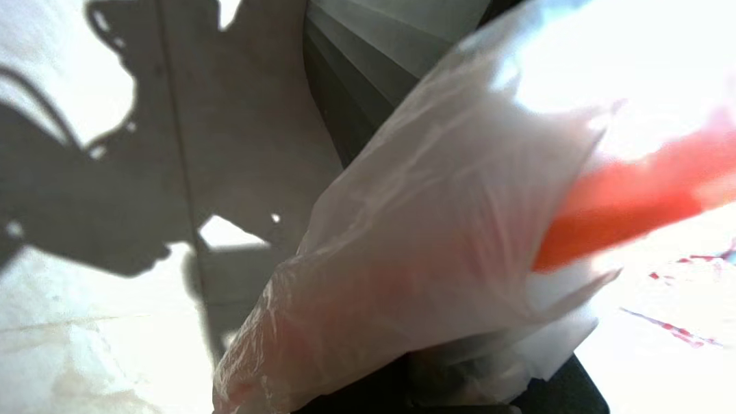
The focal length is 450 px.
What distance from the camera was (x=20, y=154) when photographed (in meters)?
0.32

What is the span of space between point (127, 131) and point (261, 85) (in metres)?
0.10

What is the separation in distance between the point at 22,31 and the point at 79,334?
238mm

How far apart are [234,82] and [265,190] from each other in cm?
8.9

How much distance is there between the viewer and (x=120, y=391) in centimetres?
40.0

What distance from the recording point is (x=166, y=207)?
0.36m

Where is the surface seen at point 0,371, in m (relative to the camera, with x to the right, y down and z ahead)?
(-0.308, 0.138, 0.369)

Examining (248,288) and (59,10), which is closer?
(59,10)

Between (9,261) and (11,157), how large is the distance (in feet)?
0.27

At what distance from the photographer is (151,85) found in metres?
0.33

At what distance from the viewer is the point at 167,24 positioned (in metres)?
0.32

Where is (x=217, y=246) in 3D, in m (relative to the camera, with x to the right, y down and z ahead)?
(-0.128, 0.034, 0.379)

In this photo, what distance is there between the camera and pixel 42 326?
1.197 feet

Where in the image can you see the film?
(428,239)

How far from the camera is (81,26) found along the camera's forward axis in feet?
1.00

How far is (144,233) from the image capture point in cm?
36.1
